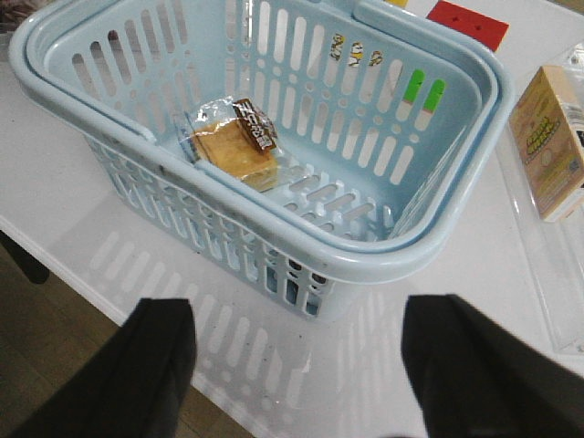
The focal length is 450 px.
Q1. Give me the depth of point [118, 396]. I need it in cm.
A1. The depth is 7.5 centimeters.

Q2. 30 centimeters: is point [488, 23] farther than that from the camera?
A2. yes

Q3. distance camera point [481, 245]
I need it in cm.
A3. Close to 46.5 centimeters.

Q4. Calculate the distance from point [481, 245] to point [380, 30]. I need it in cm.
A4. My estimate is 24.2 centimeters.

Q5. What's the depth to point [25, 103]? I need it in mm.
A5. About 522 millimeters from the camera.

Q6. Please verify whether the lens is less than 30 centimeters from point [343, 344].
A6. no

